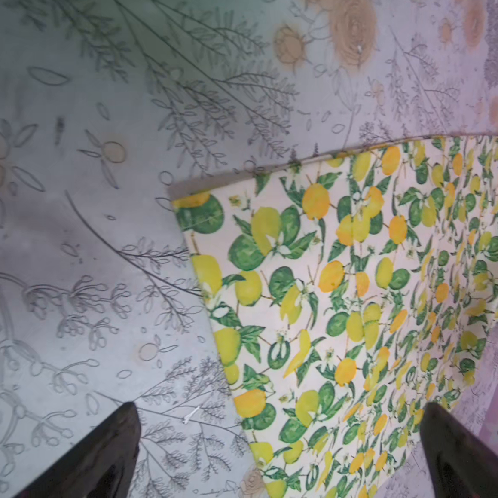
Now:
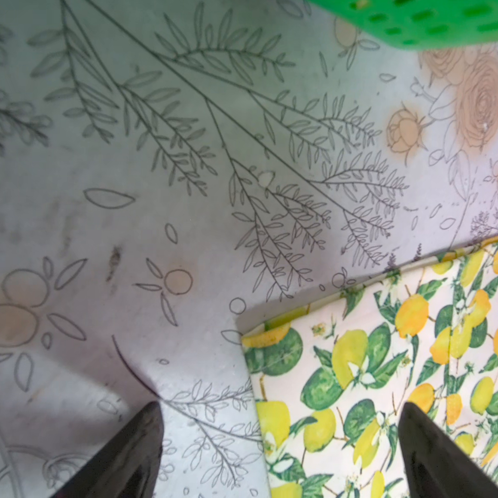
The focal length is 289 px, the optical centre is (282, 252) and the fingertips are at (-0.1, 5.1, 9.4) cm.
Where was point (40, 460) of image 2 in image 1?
[19, 287]
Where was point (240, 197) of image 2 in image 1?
[156, 87]
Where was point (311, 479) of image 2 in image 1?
[247, 328]
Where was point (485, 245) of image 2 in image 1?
[372, 149]
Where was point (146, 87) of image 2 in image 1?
out of view
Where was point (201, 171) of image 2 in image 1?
[121, 62]
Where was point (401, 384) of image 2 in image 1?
[314, 259]
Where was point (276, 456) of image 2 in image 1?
[214, 303]
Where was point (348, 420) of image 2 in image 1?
[272, 283]
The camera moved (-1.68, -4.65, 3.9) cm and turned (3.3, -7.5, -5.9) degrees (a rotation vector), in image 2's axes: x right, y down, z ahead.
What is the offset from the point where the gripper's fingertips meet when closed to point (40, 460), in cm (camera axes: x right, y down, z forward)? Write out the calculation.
Same point in image 1: (19, 287)
Lens distortion: small
Without the rotation = (19, 287) rotated by (-3.3, 7.5, 5.9) degrees = (77, 277)
Shift in y = 277 − 460 = -183 px
Pixels from centre = 277 − 252 = 25 px
Depth = (focal length × move down − pixels from centre × move ahead) ÷ shift = (289 × (-4.65) − 25 × 3.9) ÷ (-183) = (-1343.85 − 97.5) ÷ (-183) = -1441.35 ÷ (-183) = 7.9 cm
Right of the camera ≈ -6.6 cm
Down from the camera ≈ 5.3 cm
Offset = (right, down, depth) − fingertips = (-6.6, 5.3, 7.9) − (-0.1, 5.1, 9.4) = (-6.5, 0.2, -1.5) cm
Between the fingers? no
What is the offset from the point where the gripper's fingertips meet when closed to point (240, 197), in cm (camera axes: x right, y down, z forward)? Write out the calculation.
Same point in image 1: (156, 87)
Lens distortion: small, but non-square pixels can throw off triangulation
Depth by eye ≈ 9.4 cm
Right of the camera = (x − centre x) × depth ÷ focal length = (240 − 282) × 9.4 ÷ 289 = -1.4 cm
Down from the camera = (y − centre y) × depth ÷ focal length = (197 − 252) × 9.4 ÷ 289 = -1.8 cm
Offset = (right, down, depth) − fingertips = (-1.4, -1.8, 9.4) − (-0.1, 5.1, 9.4) = (-1.3, -6.9, 0.0) cm
Between the fingers? no
